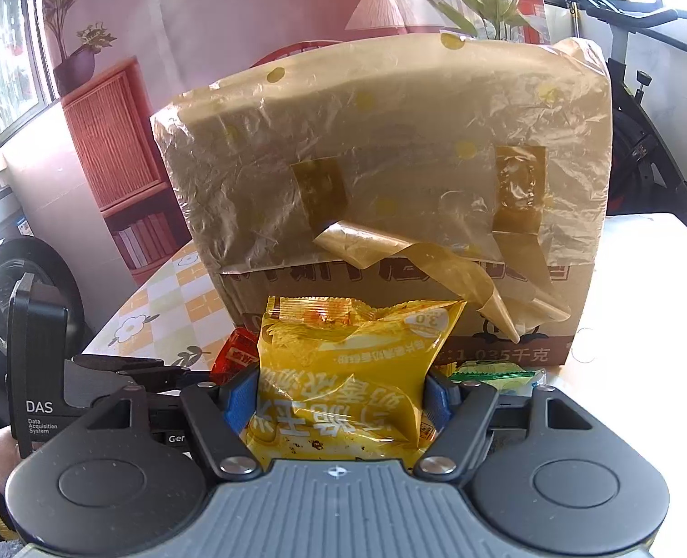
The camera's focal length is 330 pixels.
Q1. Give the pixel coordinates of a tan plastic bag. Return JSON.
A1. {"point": [386, 167]}

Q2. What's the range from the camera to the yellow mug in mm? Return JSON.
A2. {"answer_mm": null}

